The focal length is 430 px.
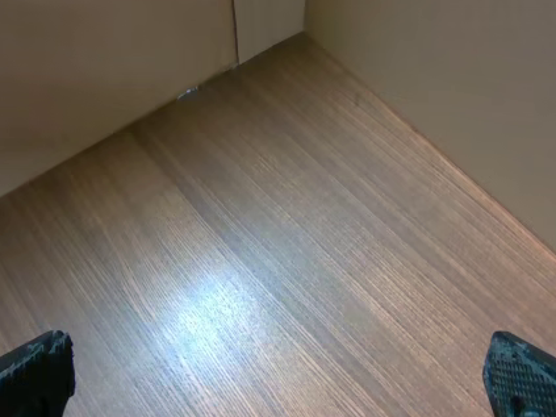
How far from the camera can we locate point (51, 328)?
1.395 feet

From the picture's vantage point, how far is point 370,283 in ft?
1.458

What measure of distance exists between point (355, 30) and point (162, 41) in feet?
0.772

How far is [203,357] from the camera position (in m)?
0.412

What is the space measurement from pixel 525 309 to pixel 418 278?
0.110m

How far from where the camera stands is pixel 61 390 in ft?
0.302

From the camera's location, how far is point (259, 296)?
0.439 metres

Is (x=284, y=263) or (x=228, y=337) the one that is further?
(x=284, y=263)

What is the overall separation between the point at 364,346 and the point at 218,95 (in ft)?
1.195

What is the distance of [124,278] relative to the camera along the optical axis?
45.0 cm

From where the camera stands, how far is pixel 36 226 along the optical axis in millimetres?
479

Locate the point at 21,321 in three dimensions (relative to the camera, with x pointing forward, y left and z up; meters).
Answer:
(0.429, 0.257, -0.113)

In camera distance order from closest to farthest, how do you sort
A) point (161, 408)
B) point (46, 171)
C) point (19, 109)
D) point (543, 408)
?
1. point (543, 408)
2. point (161, 408)
3. point (19, 109)
4. point (46, 171)

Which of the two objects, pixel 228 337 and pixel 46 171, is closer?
pixel 228 337

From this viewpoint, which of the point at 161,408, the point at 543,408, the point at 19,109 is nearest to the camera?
the point at 543,408

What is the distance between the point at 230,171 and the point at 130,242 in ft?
0.457

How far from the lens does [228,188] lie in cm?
50.2

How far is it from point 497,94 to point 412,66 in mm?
108

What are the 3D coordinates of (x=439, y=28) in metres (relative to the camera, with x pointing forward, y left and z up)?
(0.419, -0.161, 0.180)

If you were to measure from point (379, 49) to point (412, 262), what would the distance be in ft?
0.844

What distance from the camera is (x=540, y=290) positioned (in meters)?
0.440

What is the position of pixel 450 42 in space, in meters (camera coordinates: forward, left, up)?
(0.419, -0.172, 0.165)

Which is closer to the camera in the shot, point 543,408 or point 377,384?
point 543,408
